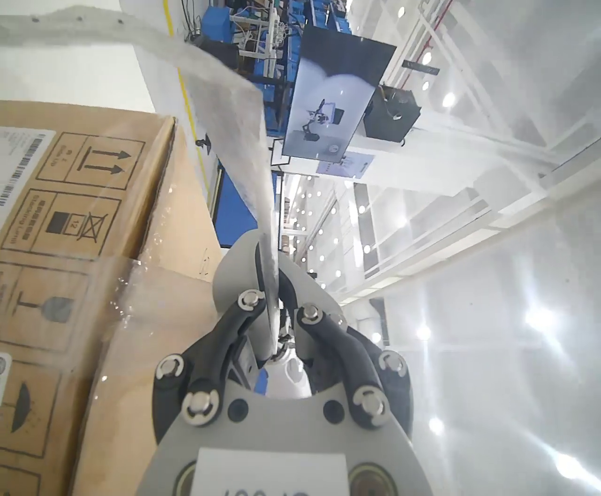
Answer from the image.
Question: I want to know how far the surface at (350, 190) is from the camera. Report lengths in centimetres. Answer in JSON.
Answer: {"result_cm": 515}

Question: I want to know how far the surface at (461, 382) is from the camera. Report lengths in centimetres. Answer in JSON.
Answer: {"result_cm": 366}

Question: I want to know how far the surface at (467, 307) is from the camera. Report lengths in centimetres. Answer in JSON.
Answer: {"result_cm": 401}

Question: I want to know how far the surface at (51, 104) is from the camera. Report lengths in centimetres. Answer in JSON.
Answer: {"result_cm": 12}

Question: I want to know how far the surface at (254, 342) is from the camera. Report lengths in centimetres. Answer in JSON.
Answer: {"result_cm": 10}

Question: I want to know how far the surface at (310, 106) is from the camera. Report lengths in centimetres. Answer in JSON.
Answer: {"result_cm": 236}

